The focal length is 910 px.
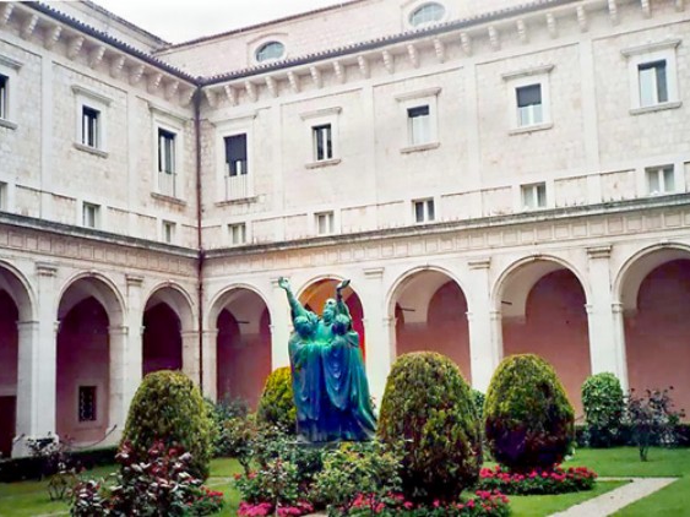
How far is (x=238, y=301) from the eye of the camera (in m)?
30.1

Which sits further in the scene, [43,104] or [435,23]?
[435,23]

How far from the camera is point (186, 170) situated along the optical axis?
91.2ft

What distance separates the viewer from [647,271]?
24.3m

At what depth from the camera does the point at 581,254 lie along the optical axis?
22.9 metres

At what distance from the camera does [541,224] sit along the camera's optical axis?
23278 millimetres

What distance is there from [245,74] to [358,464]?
1851 centimetres

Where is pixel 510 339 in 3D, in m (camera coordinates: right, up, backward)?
(5.05, -2.49, -27.76)

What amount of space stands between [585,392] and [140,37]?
66.3ft

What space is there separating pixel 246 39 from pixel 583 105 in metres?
13.1

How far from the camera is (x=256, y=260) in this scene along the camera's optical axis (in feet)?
88.5

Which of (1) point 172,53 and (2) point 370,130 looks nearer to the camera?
(2) point 370,130

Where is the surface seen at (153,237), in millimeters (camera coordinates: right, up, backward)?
(-5455, 612, -25957)

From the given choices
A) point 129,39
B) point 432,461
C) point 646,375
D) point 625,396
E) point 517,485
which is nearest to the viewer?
point 432,461

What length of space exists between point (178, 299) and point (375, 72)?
29.2 ft

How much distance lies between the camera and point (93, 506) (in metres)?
9.74

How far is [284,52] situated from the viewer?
31.0m

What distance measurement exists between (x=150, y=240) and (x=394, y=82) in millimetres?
8197

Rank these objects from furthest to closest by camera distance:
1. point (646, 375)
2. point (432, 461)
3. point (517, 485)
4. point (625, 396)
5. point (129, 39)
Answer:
point (129, 39), point (646, 375), point (625, 396), point (517, 485), point (432, 461)

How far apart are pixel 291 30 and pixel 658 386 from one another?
16.5 metres

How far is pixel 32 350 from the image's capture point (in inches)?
849

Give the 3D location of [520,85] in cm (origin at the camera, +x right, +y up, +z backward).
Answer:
(467, 462, -2423)

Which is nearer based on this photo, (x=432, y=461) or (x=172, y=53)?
(x=432, y=461)
